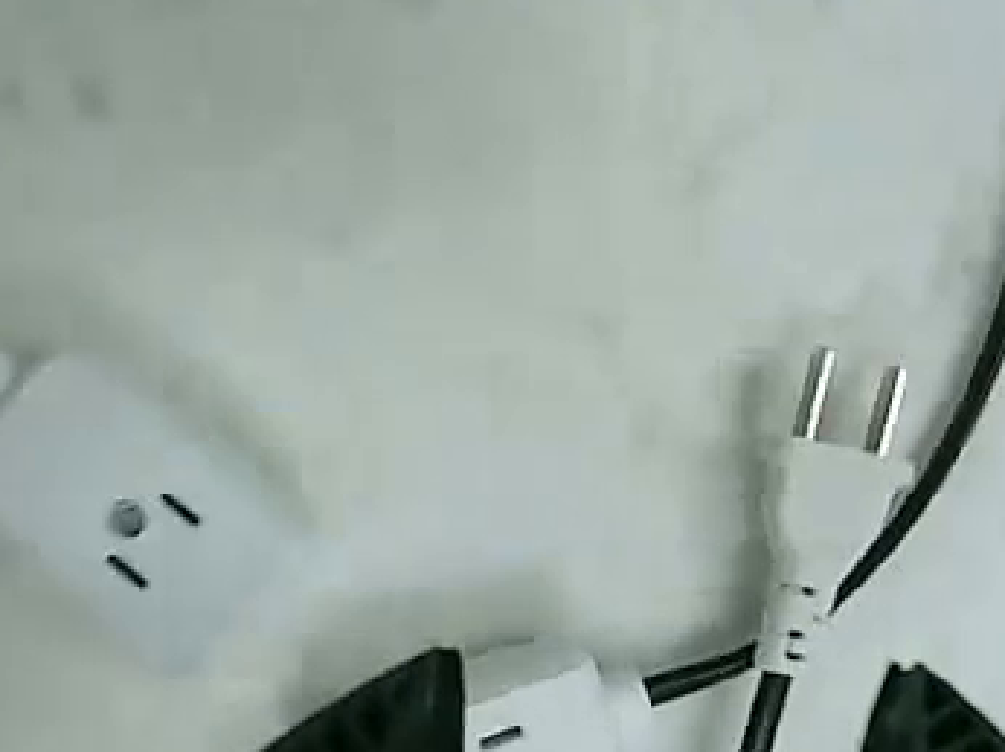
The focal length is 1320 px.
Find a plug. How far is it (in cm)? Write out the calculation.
Position in the image: (149, 524)
Edge pixels: (5, 392), (247, 605)
Span in pixels = √((247 − 5)² + (605 − 392)²) = 322 px
Actual span ≈ 5.0 cm
Depth = focal length × actual span / span in pixels = 1320 × 5.0 / 322 = 20.5 cm
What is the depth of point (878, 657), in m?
0.23
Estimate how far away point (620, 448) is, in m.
0.22
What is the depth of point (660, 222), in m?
0.22
